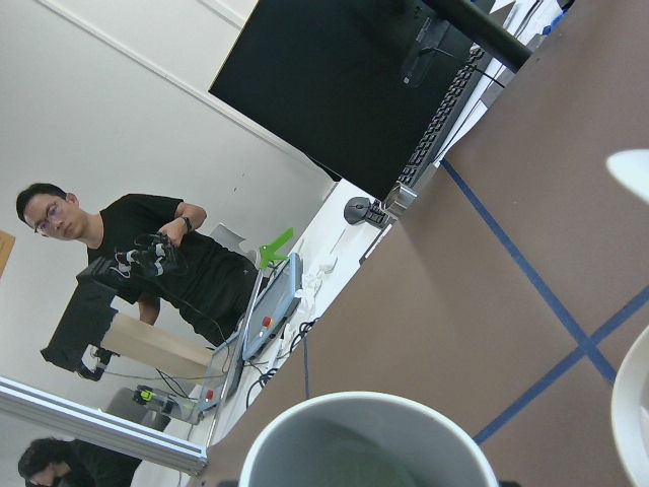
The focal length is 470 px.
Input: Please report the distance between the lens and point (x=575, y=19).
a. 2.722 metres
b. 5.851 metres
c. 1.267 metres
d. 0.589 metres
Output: d
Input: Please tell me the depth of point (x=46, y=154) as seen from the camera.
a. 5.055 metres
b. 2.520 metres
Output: b
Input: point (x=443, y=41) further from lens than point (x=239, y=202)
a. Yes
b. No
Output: b
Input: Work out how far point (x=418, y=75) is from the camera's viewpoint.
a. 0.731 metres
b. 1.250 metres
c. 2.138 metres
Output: a
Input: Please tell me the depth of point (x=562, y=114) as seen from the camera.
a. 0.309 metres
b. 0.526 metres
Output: b
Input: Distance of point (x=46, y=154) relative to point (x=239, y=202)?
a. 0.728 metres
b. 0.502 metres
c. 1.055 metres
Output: c
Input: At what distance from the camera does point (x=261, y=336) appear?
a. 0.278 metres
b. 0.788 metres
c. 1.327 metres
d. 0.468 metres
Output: c
